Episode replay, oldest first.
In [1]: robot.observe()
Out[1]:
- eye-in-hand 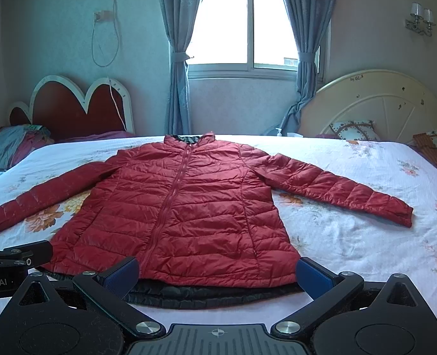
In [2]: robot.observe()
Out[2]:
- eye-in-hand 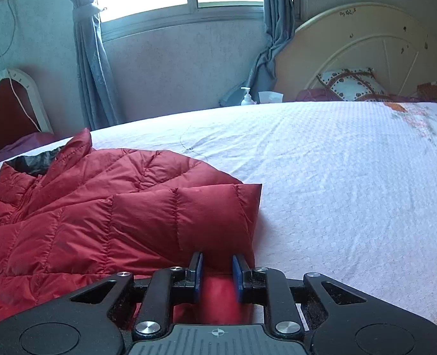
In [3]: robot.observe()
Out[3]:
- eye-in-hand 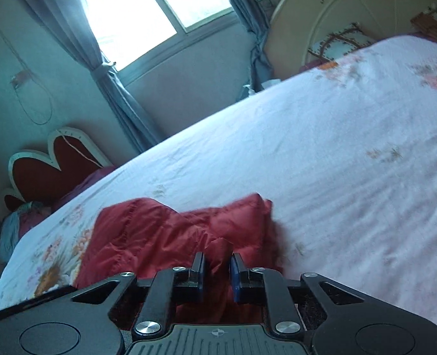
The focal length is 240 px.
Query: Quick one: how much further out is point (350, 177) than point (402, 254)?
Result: 3.8 in.
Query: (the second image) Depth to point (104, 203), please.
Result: 6.9 in.
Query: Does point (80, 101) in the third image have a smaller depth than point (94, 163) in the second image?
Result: No.
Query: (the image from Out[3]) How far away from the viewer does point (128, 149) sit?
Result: 62.7 in.
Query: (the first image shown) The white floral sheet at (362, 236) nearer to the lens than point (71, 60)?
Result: Yes.
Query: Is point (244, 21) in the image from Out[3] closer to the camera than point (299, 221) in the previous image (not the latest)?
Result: No.
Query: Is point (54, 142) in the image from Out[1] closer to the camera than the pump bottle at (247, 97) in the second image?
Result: No.
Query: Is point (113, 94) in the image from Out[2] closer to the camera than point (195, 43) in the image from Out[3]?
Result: Yes.
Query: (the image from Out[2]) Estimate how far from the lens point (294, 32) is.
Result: 36.7 in.
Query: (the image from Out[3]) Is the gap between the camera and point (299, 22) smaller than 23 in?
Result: No.
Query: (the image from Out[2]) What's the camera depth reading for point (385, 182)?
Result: 8.5 in.
